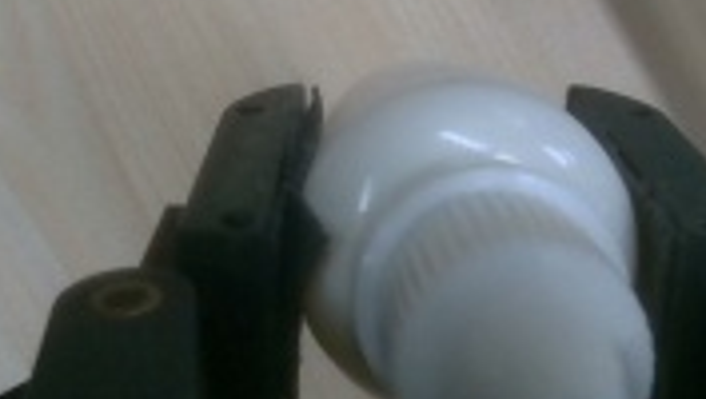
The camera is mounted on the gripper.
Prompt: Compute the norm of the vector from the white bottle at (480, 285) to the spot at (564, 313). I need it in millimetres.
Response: 7mm.

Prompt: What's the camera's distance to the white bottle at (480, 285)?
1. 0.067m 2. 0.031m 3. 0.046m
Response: 1.

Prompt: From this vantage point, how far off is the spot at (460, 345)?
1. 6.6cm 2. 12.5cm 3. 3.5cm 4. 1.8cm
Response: 1.

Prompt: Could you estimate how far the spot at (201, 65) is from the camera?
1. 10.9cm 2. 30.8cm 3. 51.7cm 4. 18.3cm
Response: 4.

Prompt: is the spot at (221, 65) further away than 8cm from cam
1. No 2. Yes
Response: 2.

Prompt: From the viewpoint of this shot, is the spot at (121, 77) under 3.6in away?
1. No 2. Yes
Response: 1.

